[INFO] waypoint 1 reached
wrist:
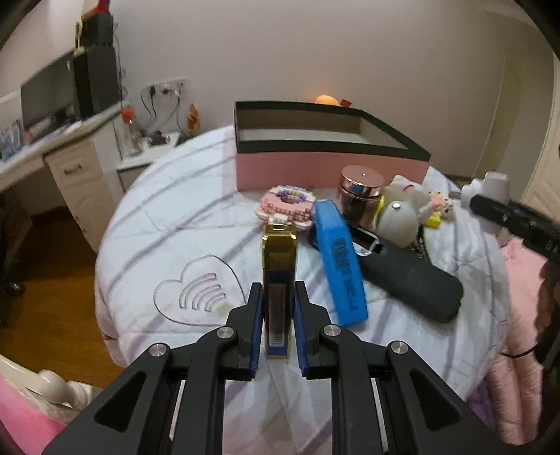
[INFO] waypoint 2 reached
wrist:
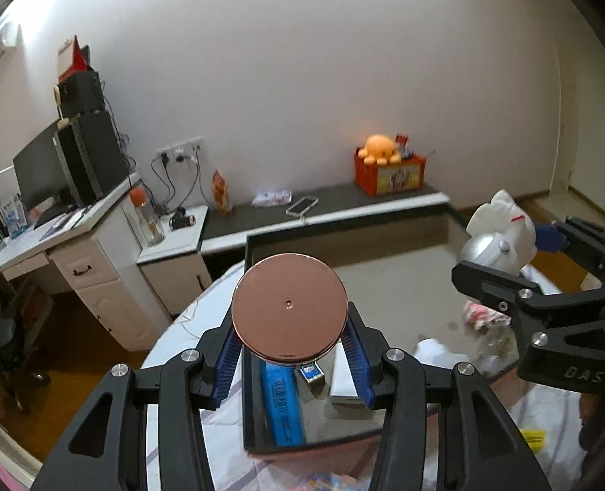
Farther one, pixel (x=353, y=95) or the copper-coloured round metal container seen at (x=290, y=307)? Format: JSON {"estimate": "pixel (x=353, y=95)"}
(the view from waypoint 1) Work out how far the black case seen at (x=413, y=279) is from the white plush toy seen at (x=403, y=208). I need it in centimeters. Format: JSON {"estimate_cm": 6.6}
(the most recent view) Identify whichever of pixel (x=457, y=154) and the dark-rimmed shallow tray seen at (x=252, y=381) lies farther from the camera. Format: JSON {"estimate": "pixel (x=457, y=154)"}
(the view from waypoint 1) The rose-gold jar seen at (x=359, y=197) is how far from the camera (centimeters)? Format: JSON {"estimate_cm": 19.3}
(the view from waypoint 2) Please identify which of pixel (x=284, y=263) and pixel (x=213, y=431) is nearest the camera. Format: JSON {"estimate": "pixel (x=284, y=263)"}
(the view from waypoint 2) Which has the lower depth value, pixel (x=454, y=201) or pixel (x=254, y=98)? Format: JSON {"estimate": "pixel (x=254, y=98)"}
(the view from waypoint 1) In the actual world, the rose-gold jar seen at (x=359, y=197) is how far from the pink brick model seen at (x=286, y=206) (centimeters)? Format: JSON {"estimate_cm": 6.8}
